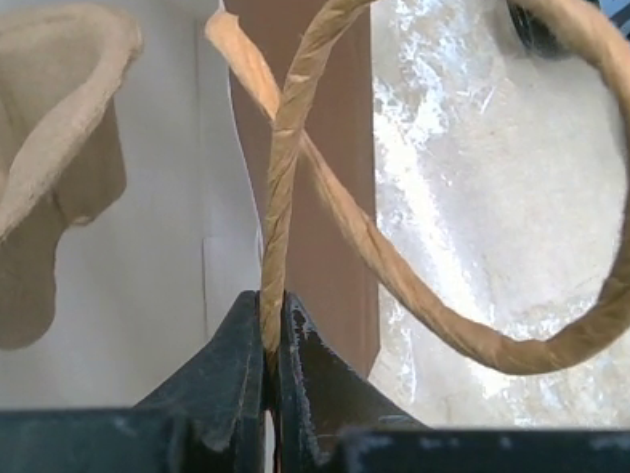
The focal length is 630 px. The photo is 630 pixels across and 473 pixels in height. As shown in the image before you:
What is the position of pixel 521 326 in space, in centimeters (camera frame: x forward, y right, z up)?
(41.2, 13.2, -5.7)

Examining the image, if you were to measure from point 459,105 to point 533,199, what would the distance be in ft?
0.248

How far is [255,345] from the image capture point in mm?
107

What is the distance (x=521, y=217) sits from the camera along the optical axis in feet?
1.333

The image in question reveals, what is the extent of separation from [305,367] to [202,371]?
16 mm

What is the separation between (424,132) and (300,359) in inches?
12.69

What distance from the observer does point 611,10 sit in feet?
1.090

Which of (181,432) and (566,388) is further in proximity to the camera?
(566,388)

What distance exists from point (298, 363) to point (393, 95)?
0.326 m

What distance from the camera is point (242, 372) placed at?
0.308ft

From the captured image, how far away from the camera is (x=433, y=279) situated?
0.410 m

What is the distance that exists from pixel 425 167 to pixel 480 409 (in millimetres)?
161

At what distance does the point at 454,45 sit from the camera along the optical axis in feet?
1.305

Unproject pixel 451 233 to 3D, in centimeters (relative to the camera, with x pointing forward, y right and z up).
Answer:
(40.8, 8.6, 0.2)

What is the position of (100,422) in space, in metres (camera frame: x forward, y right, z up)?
(0.033, -0.012, -0.010)

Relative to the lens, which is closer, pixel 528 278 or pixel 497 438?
pixel 497 438

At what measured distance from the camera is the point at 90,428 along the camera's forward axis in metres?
0.033

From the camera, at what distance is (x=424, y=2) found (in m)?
0.395

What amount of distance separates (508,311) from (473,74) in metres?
0.152

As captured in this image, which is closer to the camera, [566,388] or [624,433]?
[624,433]

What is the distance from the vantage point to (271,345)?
4.35 inches
